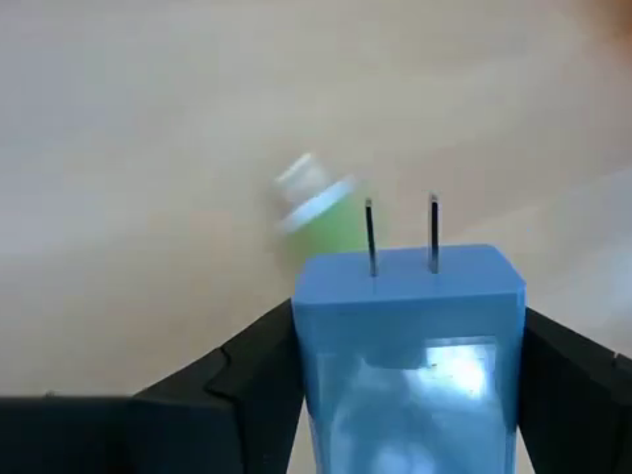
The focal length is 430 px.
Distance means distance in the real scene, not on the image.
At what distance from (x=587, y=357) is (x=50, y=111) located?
0.196 metres

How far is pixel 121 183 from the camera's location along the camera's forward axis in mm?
182

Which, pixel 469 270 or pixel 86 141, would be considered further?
pixel 86 141

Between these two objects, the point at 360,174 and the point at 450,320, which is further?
the point at 360,174

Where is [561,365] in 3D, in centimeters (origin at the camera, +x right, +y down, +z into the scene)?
(4.3, 2.2, 6.9)

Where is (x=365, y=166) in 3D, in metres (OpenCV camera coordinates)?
(0.026, -0.037, 0.221)

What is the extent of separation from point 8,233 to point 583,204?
318 mm

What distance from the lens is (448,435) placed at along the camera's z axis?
83 mm

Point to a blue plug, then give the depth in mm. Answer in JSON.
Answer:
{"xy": [408, 349], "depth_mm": 79}

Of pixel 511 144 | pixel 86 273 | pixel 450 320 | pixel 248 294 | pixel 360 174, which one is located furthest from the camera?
pixel 511 144

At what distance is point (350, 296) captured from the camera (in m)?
0.079

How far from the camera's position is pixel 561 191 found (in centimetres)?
27.0

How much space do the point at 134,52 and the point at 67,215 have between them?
2.89 inches

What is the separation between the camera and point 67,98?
7.01 inches

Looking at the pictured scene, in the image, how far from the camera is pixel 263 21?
208mm

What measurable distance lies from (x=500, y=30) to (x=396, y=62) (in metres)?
0.087

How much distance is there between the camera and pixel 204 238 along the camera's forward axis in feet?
0.626

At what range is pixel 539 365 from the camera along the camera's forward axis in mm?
77
